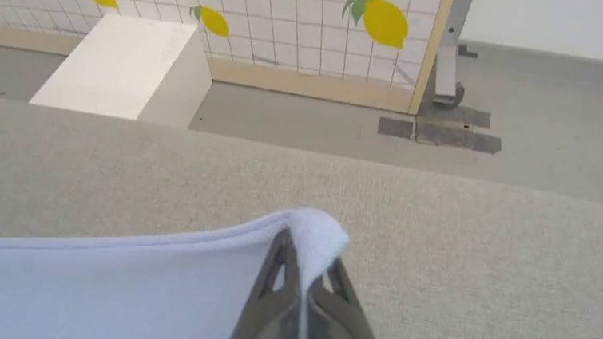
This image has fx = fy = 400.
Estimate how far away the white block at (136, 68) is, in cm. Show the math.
True size ≈ 29.1 cm
Opposite edges: (67, 57), (212, 80)
Size in pixels = √((212 − 67)² + (80 − 57)²) = 147 px
Distance from the camera = focal length × true size ÷ size in pixels = 400 × 29.1 ÷ 147 = 79.2 cm
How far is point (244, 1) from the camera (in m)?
0.732
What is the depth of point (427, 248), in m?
0.291
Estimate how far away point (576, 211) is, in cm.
31.6
